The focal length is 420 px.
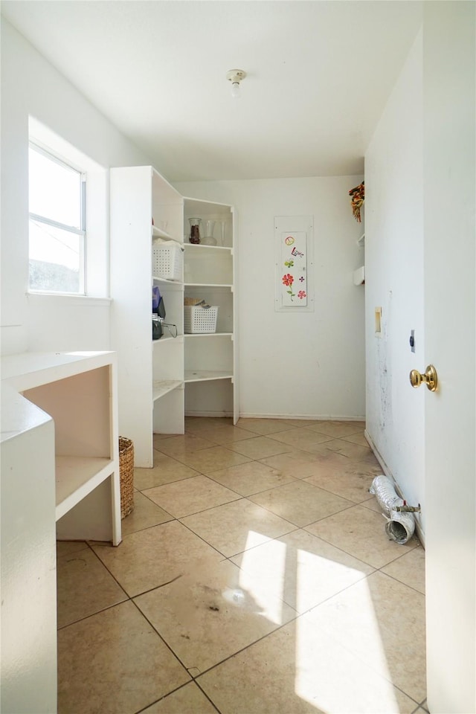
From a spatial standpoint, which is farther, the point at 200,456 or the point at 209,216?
the point at 209,216

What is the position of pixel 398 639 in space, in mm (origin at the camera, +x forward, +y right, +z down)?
(1252, 480, 848)

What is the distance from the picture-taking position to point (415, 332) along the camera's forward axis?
1936 millimetres

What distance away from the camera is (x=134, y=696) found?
3.49 feet

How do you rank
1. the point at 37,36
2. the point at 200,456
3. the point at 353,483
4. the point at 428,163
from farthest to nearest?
the point at 200,456, the point at 353,483, the point at 37,36, the point at 428,163

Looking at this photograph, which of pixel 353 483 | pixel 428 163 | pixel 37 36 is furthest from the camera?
pixel 353 483

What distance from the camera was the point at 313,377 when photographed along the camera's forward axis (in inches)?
161

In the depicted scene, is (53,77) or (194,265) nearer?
(53,77)

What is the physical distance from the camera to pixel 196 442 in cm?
338

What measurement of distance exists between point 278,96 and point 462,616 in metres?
2.66

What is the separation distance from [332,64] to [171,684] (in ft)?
8.82

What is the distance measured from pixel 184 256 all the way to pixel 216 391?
4.54 ft

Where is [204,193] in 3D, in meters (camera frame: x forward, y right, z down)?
(4.13, -0.33, -1.62)

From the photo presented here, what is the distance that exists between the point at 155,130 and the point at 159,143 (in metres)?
0.24

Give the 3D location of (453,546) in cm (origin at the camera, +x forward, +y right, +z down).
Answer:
(79, 41, 36)

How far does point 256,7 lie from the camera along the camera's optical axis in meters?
1.76

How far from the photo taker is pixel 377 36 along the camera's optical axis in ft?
6.33

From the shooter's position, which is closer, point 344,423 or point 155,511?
point 155,511

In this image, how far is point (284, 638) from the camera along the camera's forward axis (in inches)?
49.6

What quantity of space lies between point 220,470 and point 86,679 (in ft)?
5.36

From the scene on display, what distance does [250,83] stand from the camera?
2336mm

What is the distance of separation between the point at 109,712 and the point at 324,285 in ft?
11.7

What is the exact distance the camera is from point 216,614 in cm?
136
